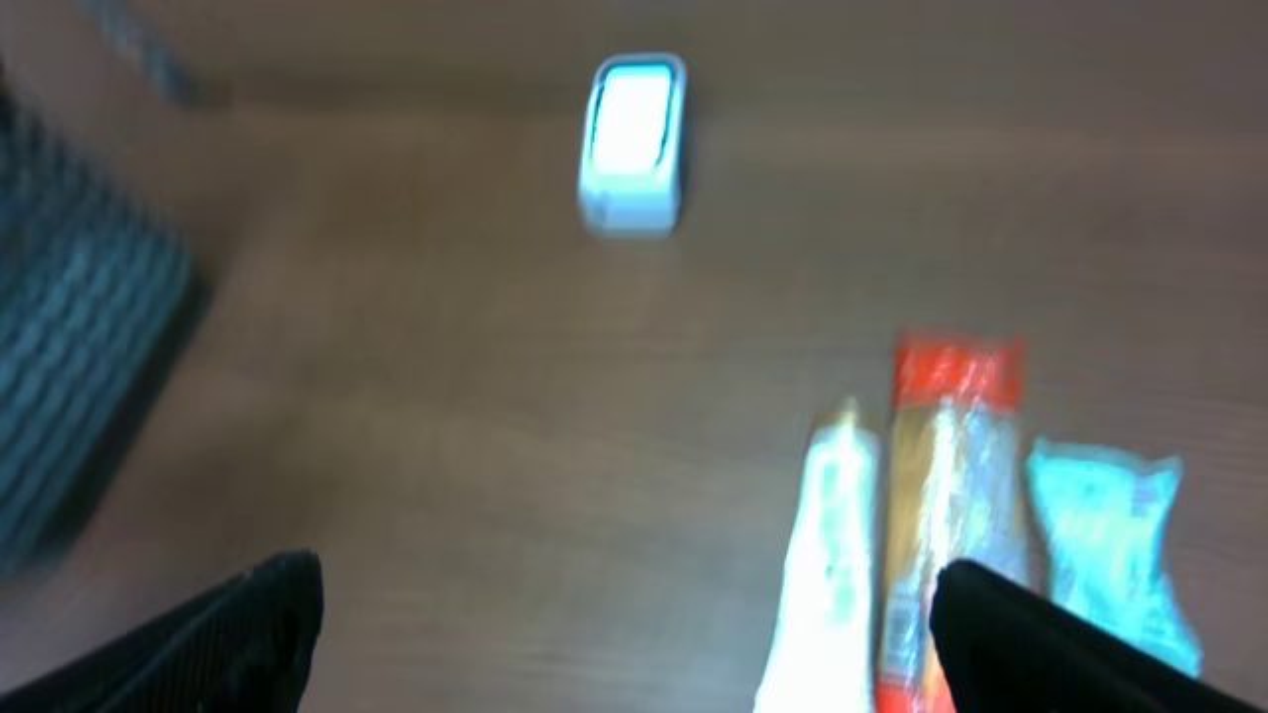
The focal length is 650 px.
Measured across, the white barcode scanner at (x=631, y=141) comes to 9.3 centimetres.
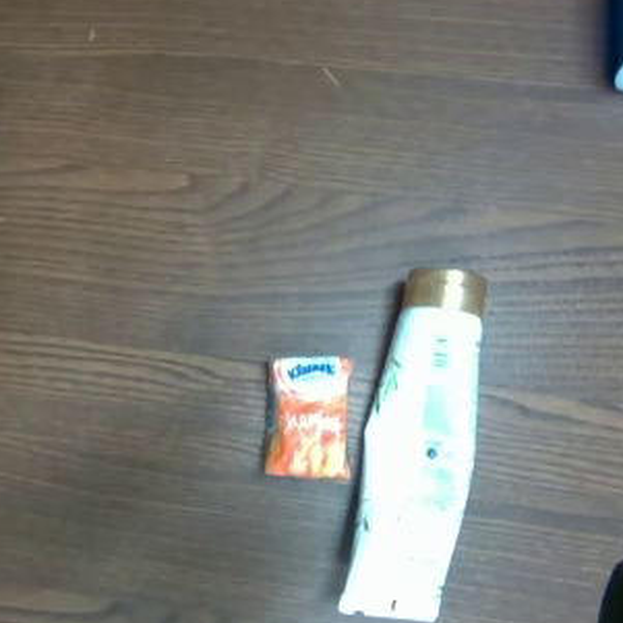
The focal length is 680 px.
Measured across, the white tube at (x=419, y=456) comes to 6.3 centimetres.
